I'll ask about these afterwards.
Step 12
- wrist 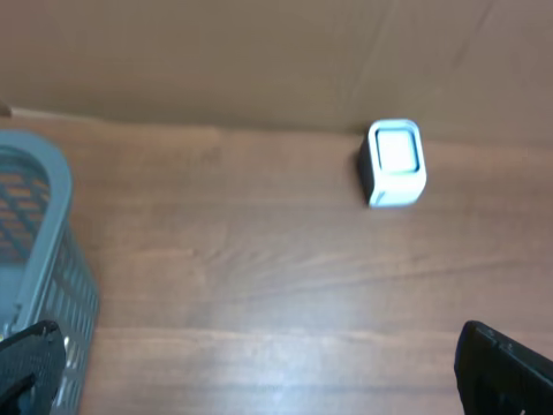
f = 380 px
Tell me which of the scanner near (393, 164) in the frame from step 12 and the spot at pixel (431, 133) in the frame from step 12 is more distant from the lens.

the spot at pixel (431, 133) in the frame from step 12

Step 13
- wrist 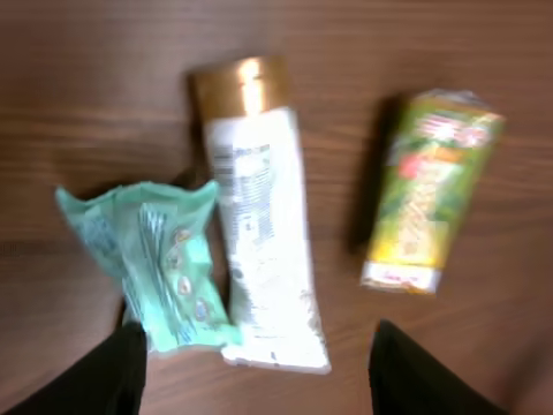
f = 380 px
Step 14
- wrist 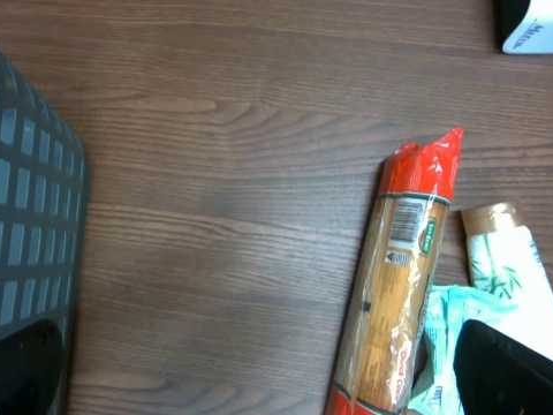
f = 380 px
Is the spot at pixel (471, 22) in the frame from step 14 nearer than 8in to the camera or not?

no

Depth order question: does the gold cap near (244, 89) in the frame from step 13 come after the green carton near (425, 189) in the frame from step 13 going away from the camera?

no

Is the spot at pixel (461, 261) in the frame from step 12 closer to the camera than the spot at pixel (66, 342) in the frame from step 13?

no

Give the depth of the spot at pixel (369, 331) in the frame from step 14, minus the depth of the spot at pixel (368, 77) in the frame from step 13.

3in

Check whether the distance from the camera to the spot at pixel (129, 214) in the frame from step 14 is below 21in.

yes

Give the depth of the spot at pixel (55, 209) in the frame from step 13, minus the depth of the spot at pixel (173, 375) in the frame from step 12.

-11in

